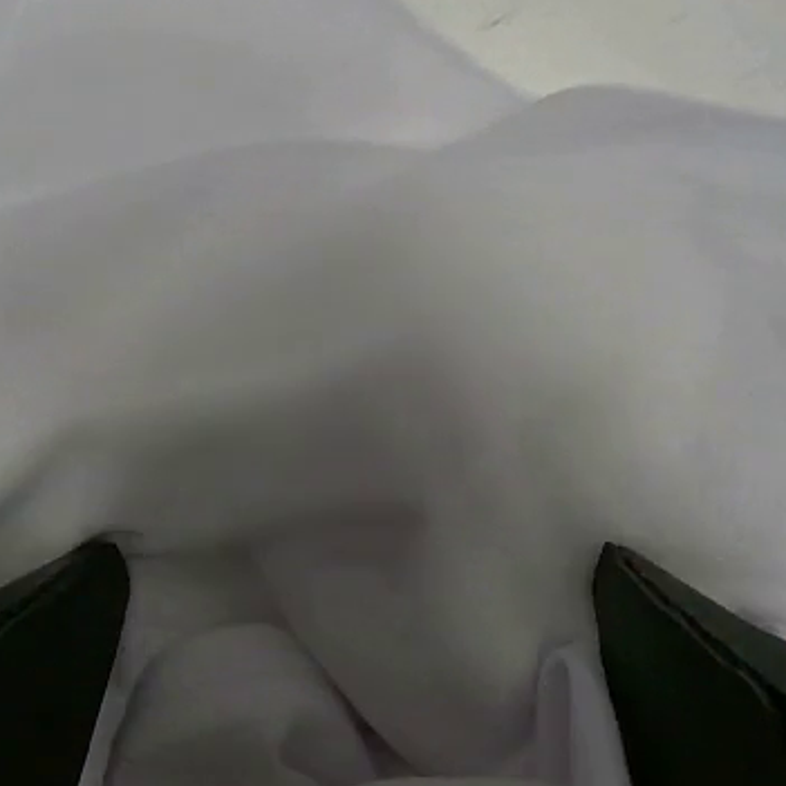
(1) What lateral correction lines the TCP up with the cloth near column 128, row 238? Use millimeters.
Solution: Left 38 mm
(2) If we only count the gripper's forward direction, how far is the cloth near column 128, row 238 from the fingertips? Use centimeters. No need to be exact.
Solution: 4 cm
